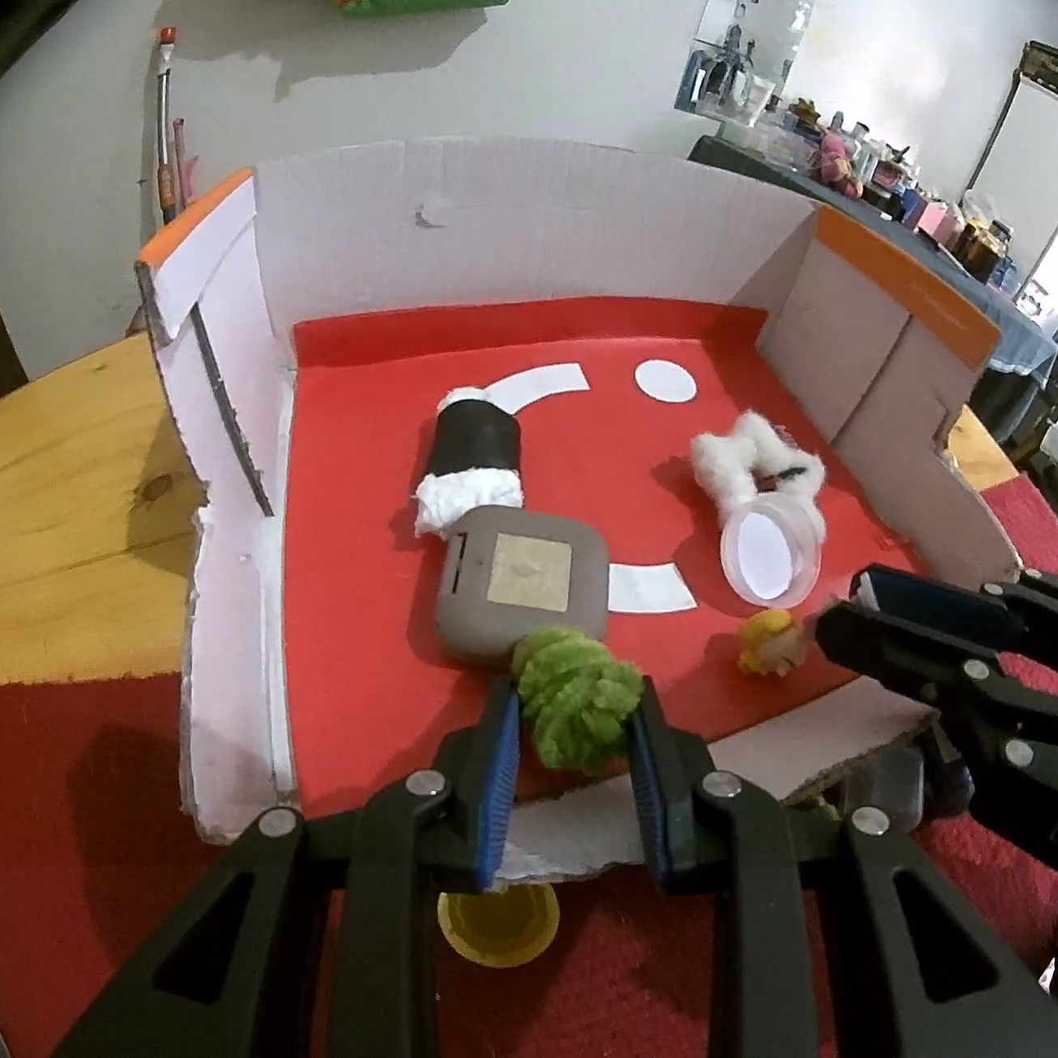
Give the depth of the yellow cap relative to the camera. Tell me briefly. Around 0.101 m.
Ignore everything else; how wide is the green fuzzy ball? Tell me briefly. roughly 0.027 m
